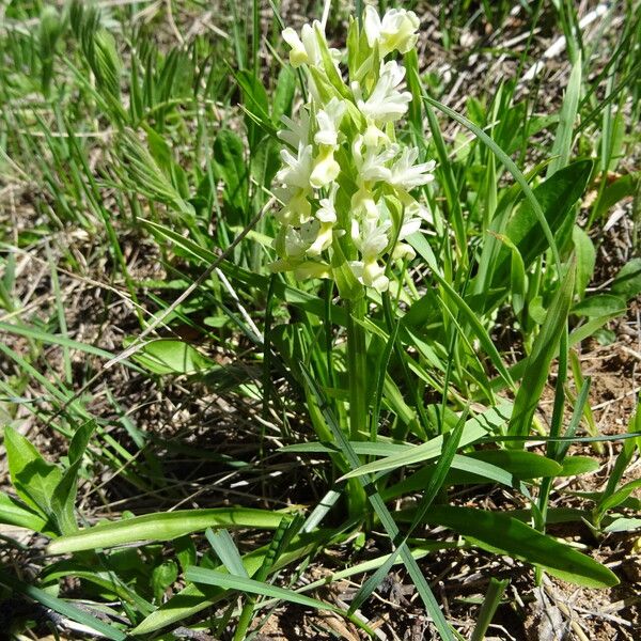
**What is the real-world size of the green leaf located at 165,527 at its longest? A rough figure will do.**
71 millimeters.

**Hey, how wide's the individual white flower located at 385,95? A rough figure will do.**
16 millimeters.

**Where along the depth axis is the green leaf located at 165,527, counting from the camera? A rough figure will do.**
352 millimeters.

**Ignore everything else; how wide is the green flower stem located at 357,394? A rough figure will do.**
5 millimeters.

